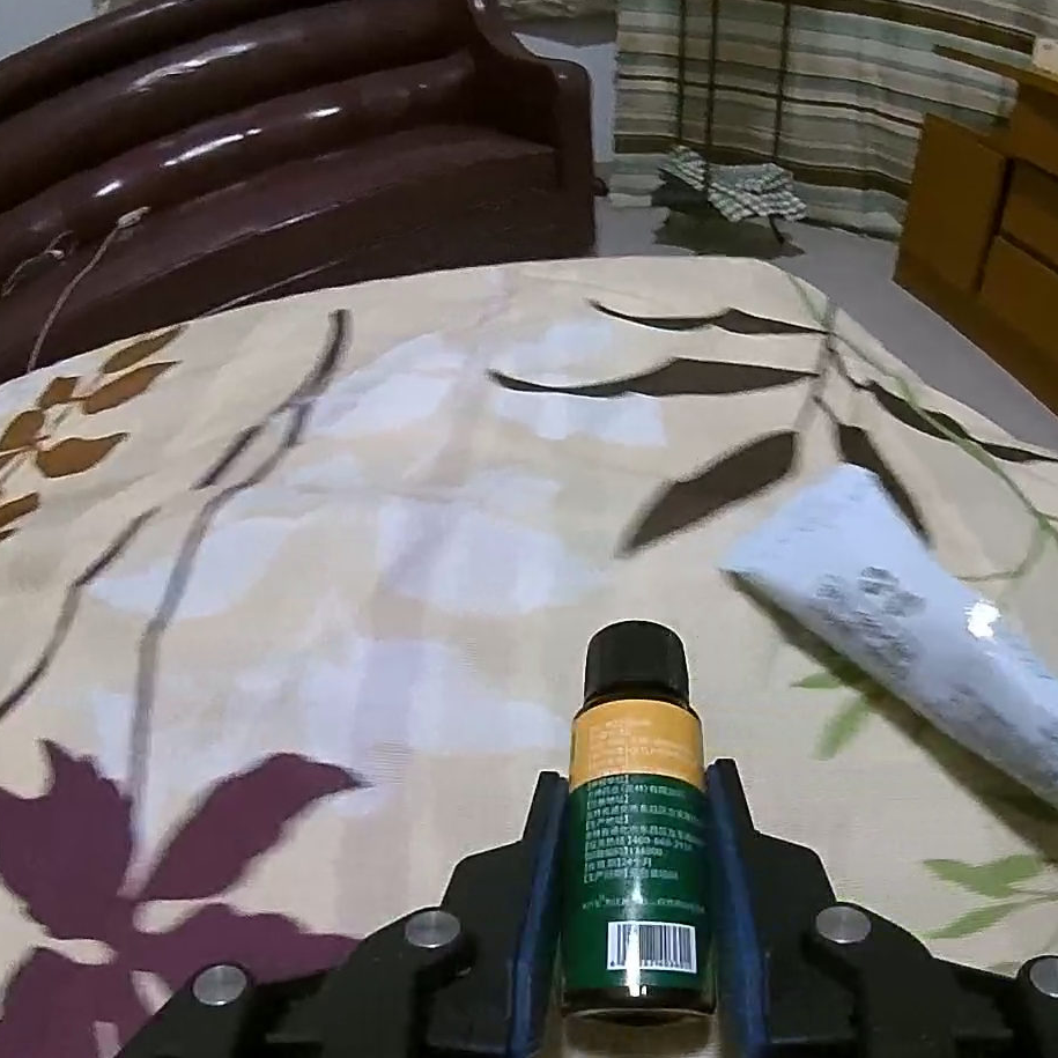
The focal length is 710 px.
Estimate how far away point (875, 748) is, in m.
0.142
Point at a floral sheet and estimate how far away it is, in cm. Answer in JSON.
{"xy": [216, 630], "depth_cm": 15.5}
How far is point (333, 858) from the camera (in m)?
0.122
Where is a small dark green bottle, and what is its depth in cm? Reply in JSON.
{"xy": [634, 933], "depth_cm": 9.2}
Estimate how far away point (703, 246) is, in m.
1.726
